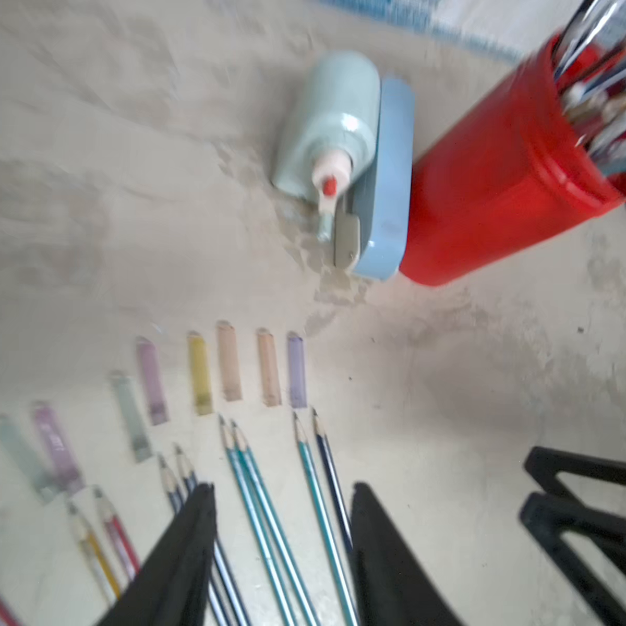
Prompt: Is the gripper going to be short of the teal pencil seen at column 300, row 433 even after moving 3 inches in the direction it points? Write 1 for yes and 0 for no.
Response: 1

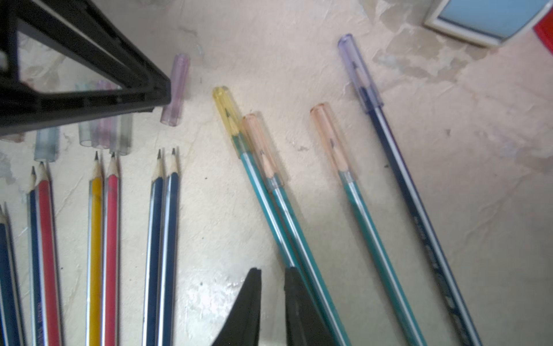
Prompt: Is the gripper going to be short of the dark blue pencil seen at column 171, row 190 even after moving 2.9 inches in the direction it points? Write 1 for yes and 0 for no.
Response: 0

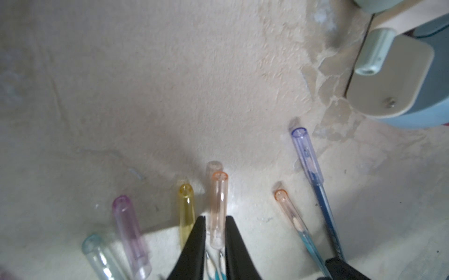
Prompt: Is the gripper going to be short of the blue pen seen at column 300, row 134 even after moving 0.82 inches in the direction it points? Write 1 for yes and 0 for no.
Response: 1

